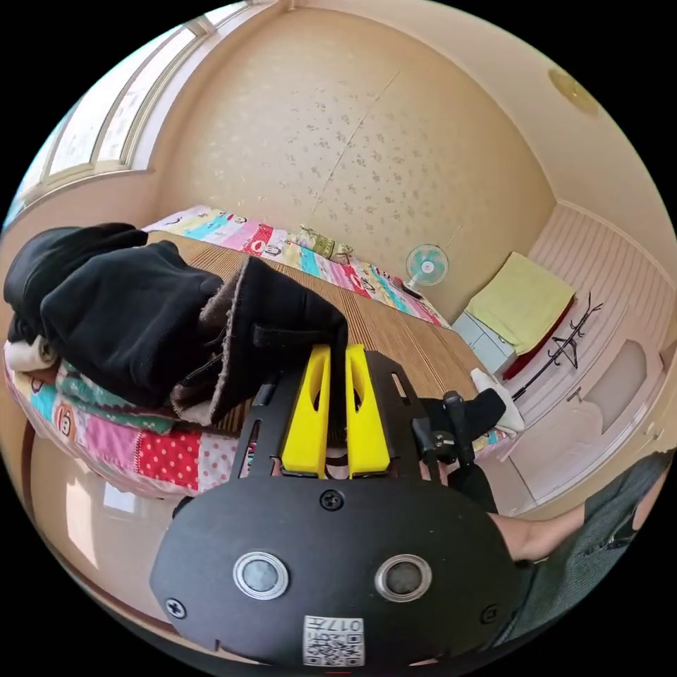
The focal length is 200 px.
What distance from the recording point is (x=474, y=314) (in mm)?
2395

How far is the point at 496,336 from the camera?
206.0cm

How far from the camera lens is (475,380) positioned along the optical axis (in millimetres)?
1033

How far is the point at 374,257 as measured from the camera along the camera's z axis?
1981mm

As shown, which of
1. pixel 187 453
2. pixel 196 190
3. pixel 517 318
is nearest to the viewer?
pixel 187 453

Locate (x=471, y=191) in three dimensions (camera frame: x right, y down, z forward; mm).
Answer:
(1460, -1703, 1518)

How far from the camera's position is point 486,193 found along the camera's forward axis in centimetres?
151.5

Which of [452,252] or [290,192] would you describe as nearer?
[290,192]

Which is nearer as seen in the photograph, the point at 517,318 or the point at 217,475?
the point at 217,475

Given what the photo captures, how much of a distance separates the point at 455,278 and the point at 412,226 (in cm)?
95.7

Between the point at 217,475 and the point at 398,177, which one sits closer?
the point at 217,475

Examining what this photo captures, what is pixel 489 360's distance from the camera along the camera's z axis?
2.086 meters

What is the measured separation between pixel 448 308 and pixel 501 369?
1.096 m

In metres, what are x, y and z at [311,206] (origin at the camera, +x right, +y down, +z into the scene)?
(-0.267, -1.271, 1.570)

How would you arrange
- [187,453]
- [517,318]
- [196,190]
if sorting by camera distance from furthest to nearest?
[517,318] > [196,190] > [187,453]

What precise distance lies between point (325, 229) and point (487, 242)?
2.052 meters

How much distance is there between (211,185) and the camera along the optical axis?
48.22 inches

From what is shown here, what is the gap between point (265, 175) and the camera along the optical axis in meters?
1.306

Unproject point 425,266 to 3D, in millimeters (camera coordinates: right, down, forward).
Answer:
(844, -775, 1774)

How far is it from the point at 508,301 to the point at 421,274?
140.7 centimetres

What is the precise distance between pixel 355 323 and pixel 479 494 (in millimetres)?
896

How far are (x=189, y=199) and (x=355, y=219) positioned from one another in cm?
165.0

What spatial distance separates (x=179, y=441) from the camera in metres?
0.270
